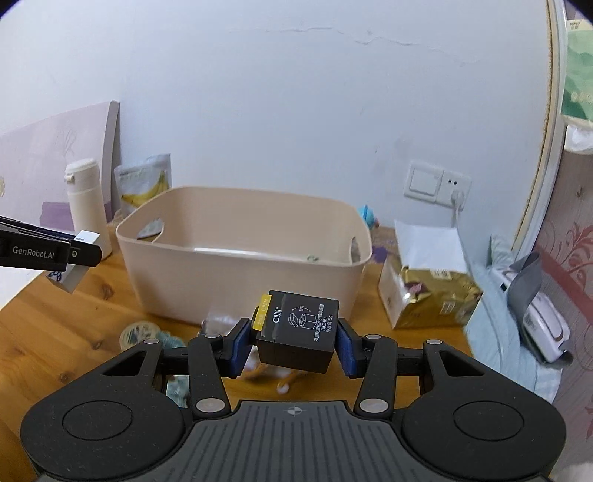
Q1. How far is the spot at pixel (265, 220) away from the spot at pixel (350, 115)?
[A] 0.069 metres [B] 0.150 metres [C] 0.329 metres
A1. C

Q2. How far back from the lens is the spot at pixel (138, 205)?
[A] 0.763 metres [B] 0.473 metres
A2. B

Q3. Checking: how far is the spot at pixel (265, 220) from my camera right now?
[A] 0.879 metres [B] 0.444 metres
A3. B

